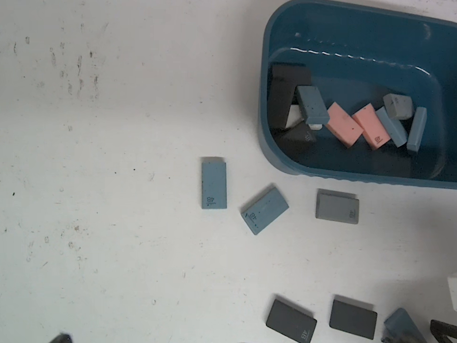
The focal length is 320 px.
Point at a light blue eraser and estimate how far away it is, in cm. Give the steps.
Pixel: (419, 120)
Edge pixels: (411, 151), (423, 107)
Size in pixels = sqrt((423 - 411)**2 + (151 - 107)**2) = 46 px
True size ~ 4.9 cm
Distance = focal length * true size / size in pixels = 320 * 4.9 / 46 = 34.1 cm
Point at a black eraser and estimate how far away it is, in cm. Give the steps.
Pixel: (287, 320)
Edge pixels: (270, 311), (313, 333)
Size in pixels = sqrt((313 - 270)**2 + (333 - 311)**2) = 48 px
True size ~ 4.6 cm
Distance = focal length * true size / size in pixels = 320 * 4.6 / 48 = 30.7 cm
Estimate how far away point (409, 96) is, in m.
0.380
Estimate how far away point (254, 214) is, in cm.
32.0
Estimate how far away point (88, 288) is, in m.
0.296
